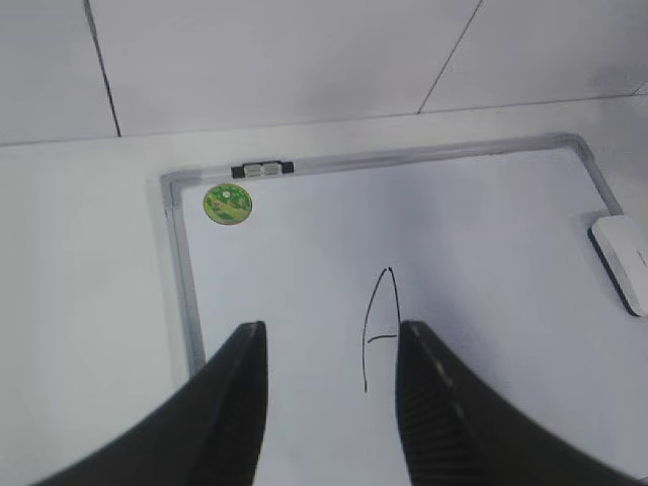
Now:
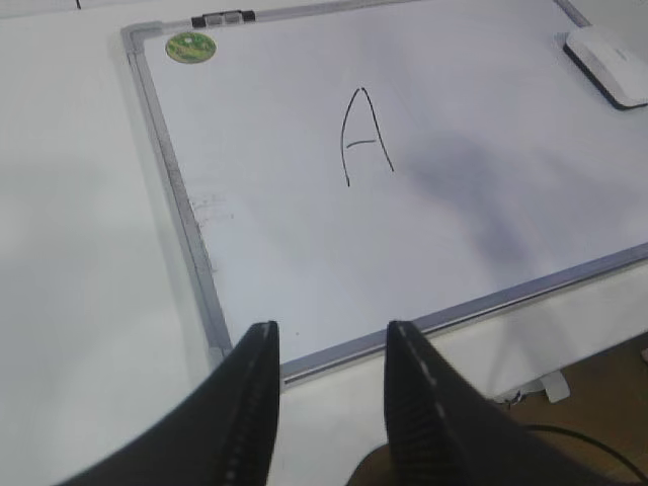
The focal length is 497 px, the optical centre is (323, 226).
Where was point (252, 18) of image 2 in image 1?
[291, 171]
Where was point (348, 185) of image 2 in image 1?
[365, 392]
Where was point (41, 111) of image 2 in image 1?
[73, 271]
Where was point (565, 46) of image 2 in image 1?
[590, 231]
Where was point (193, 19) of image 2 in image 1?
[233, 169]
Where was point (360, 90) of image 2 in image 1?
[387, 271]
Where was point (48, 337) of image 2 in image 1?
out of view
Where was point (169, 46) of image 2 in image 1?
[207, 200]
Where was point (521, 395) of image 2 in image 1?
out of view
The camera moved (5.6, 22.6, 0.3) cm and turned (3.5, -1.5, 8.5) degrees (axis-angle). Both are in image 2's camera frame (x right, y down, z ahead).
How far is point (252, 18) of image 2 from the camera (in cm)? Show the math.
In image 1: (291, 171)
Lens distortion: small
With the camera's turn undone = (291, 171) rotated by (-3.5, 1.5, -8.5) degrees = (299, 206)
Parallax in y = 206 - 18 = 188 px
Pixels from centre = 206 - 226 = -20 px
Depth = (focal length * move down - pixels from centre * move ahead) / parallax = (497 * 22.6 - (-20) * 0.3) / 188 = (11232.2 - (-6)) / 188 = 11238.2 / 188 = 59.8 cm
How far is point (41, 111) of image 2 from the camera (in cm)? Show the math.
In image 1: (73, 271)
Lens distortion: small
With the camera's turn undone = (73, 271) rotated by (-3.5, 1.5, -8.5) degrees = (98, 336)
Parallax in y = 336 - 111 = 225 px
Pixels from centre = 336 - 226 = 110 px
Depth = (focal length * move down - pixels from centre * move ahead) / parallax = (497 * 22.6 - 110 * 0.3) / 225 = (11232.2 - 33) / 225 = 11199.2 / 225 = 49.8 cm
